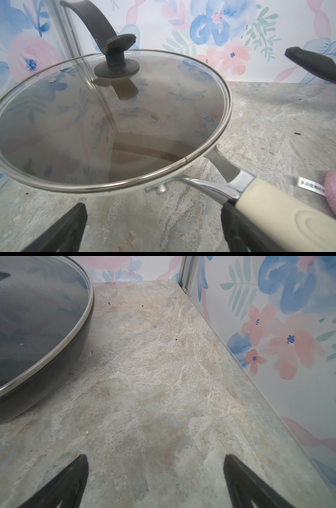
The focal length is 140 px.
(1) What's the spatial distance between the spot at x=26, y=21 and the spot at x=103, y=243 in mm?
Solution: The distance is about 416 millimetres.
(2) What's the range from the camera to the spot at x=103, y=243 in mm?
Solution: Roughly 144 millimetres from the viewpoint.
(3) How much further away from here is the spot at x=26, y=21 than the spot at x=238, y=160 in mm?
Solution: The spot at x=26, y=21 is 39 millimetres farther back.
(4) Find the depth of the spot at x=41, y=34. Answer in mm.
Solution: 305 millimetres or so.
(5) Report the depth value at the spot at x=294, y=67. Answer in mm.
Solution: 435 millimetres from the camera.
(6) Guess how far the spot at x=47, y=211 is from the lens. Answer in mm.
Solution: I'd say 161 millimetres.
